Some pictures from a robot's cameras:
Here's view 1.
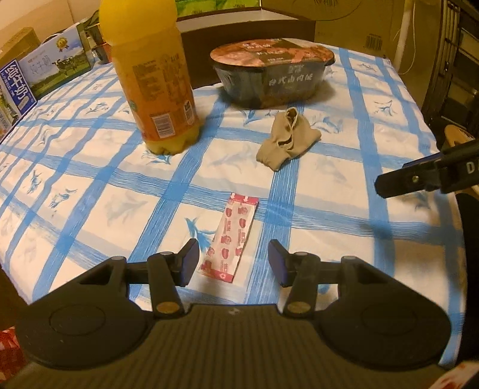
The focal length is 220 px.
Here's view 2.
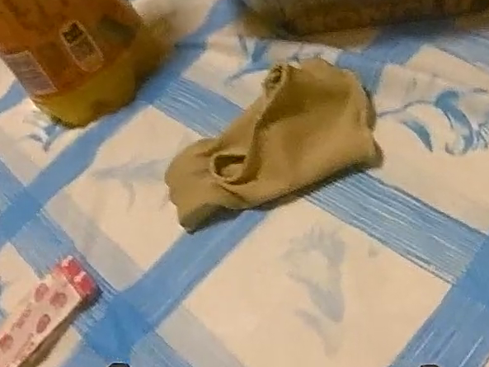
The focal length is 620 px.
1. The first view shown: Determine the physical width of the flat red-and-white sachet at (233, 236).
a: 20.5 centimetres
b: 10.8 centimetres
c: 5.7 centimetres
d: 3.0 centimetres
d
